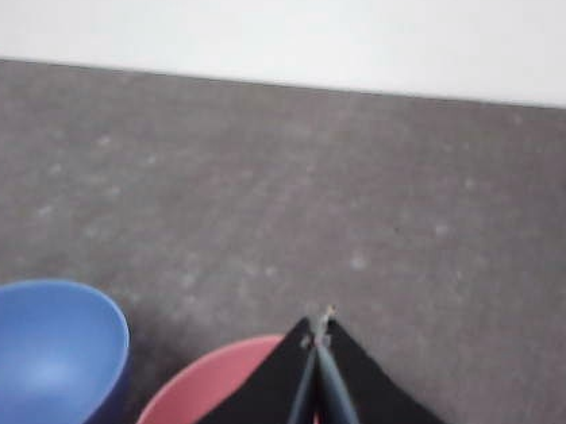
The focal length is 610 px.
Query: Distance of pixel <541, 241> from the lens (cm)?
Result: 52.5 centimeters
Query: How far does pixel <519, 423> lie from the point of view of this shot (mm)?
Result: 384 millimeters
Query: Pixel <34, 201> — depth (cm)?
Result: 63.6 centimeters
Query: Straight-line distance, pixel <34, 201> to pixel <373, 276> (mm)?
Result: 357 millimeters
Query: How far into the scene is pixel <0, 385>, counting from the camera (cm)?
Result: 42.0 centimeters
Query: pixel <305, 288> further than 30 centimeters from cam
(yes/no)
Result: Yes
